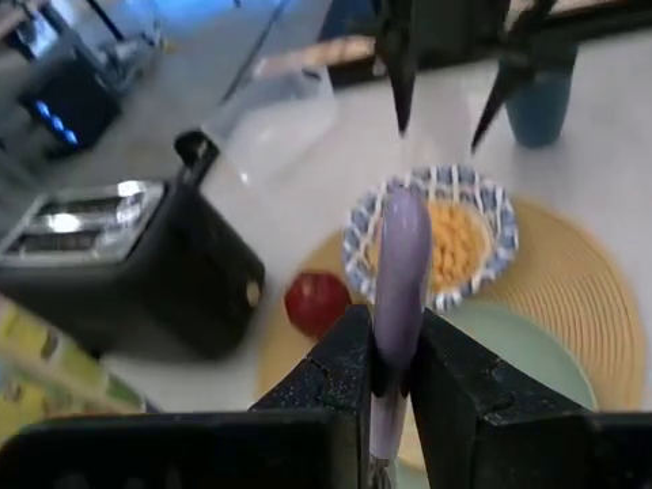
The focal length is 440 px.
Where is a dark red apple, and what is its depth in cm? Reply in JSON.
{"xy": [315, 298], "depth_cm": 40.9}
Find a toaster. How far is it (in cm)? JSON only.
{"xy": [122, 256], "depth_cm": 37.8}
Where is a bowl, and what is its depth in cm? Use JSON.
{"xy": [455, 184], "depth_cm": 49.4}
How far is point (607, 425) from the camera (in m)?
0.035
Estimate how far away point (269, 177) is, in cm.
69.0
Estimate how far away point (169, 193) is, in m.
0.417
